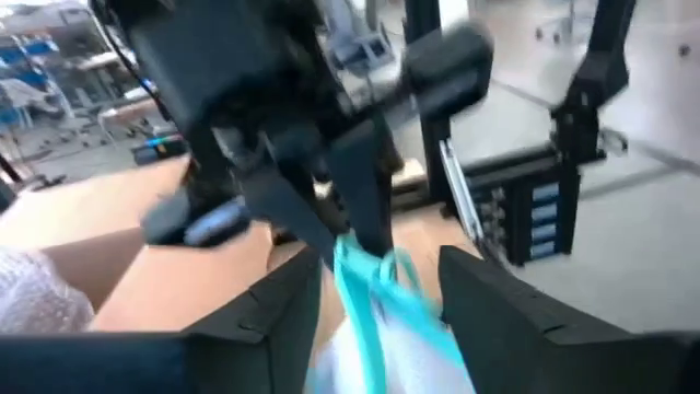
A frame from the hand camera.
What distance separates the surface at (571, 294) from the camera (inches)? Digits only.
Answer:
48.5
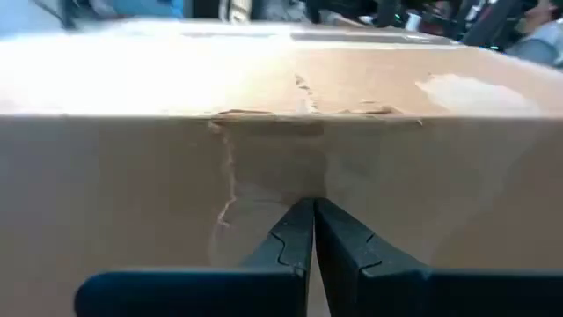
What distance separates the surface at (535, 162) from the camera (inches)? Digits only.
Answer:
4.5
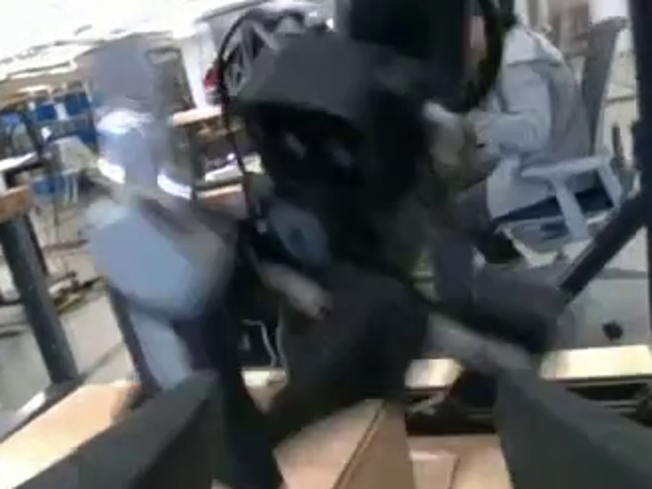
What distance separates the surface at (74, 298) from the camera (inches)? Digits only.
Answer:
161.1
